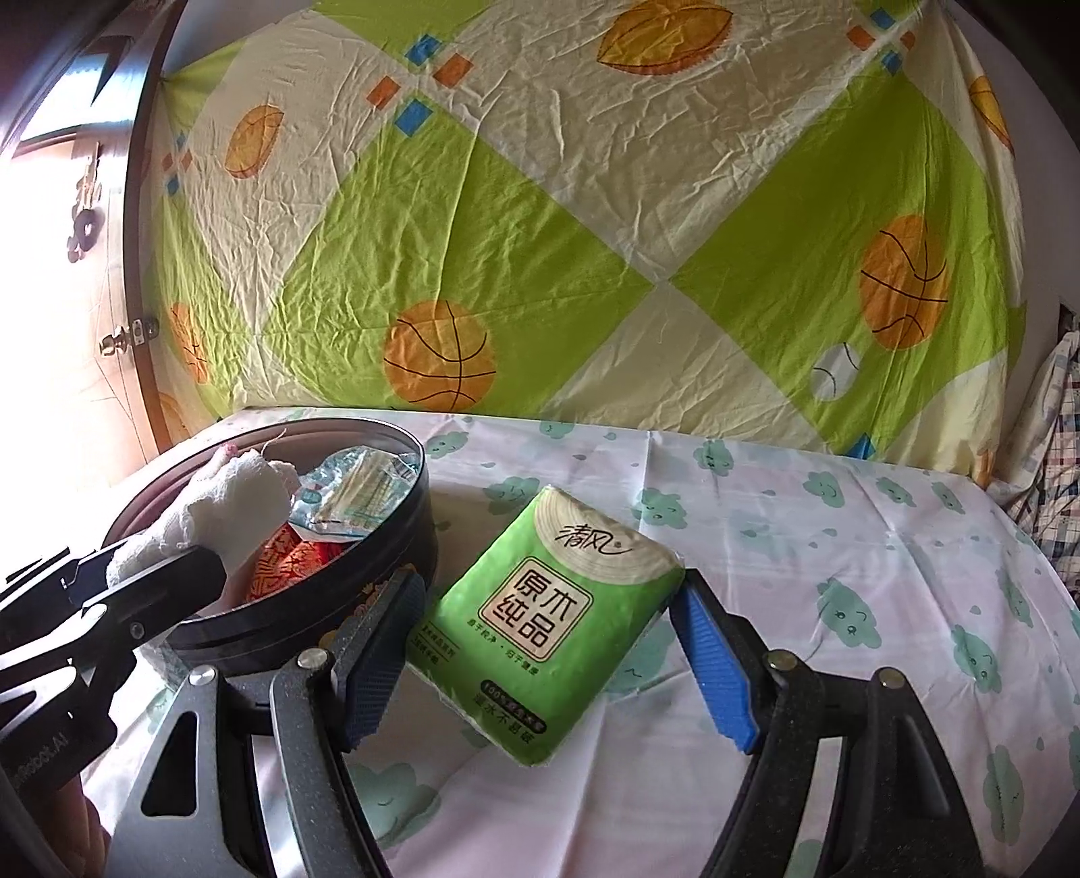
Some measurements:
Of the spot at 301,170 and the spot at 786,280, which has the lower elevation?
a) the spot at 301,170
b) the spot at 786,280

b

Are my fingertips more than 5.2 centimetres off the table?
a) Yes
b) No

a

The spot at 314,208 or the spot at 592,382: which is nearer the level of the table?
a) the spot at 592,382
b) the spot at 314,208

a

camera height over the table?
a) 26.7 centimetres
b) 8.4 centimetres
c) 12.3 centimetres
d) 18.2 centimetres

d

